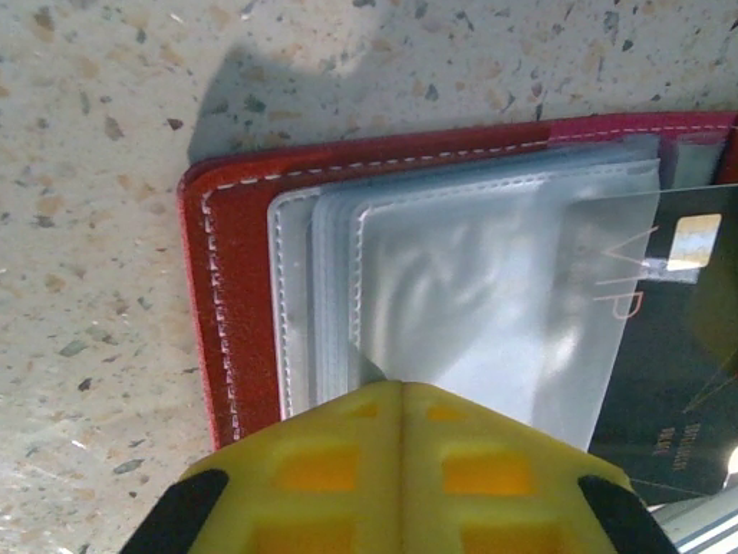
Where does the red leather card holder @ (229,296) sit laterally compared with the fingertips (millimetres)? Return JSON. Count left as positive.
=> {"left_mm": 24}
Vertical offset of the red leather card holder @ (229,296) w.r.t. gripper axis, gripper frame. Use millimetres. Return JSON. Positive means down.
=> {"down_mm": -27}
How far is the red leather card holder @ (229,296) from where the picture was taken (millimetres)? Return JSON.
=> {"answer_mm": 77}
